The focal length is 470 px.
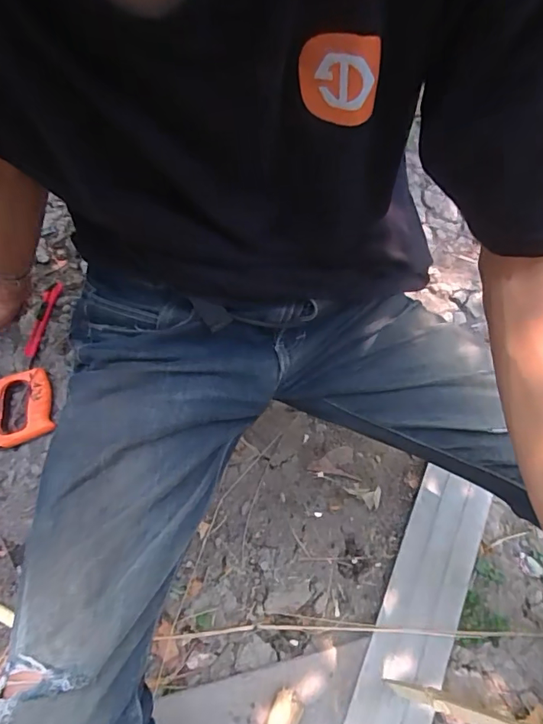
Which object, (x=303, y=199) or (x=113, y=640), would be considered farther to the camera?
(x=113, y=640)

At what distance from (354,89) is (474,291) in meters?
0.708

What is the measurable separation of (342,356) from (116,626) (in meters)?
0.334

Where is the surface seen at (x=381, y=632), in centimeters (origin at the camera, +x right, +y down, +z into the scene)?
(15.8, 38.8, 67.7)

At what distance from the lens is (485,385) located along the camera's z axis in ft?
1.663

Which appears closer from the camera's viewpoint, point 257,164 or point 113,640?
point 257,164

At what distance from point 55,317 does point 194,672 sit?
0.606m

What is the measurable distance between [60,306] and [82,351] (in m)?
0.397

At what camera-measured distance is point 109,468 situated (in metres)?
0.439

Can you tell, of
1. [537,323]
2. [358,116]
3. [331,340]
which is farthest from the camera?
[331,340]

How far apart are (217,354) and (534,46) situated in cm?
33.9

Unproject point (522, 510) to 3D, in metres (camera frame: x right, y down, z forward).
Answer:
(0.292, 0.172, 0.548)

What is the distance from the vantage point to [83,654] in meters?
0.387

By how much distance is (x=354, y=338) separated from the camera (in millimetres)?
522

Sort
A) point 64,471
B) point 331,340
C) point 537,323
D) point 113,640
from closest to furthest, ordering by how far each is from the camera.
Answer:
1. point 537,323
2. point 113,640
3. point 64,471
4. point 331,340

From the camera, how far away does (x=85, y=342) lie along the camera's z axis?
496 mm

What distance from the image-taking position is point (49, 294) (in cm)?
84.6

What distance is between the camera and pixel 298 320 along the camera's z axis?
1.539ft

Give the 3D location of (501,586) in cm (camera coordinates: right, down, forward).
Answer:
(34.7, 33.9, 71.1)

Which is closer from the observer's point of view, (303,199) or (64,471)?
(303,199)

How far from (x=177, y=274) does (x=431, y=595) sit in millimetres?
592

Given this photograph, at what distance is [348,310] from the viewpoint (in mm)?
527

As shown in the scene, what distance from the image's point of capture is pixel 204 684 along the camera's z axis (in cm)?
65.5
